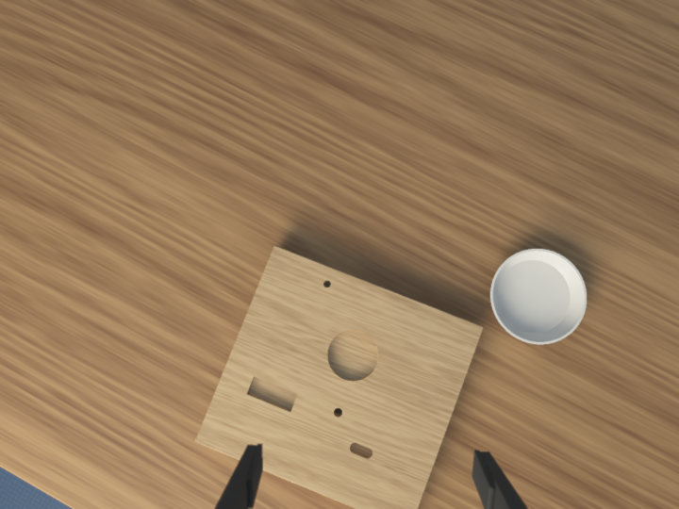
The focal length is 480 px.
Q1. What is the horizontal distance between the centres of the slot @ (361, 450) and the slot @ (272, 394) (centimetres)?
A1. Roughly 7.1 cm

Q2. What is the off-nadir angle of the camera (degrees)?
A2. Roughly 5 deg

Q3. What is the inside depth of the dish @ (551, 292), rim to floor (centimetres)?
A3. Roughly 0.9 cm

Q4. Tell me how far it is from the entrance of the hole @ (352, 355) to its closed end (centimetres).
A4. Roughly 0.5 cm

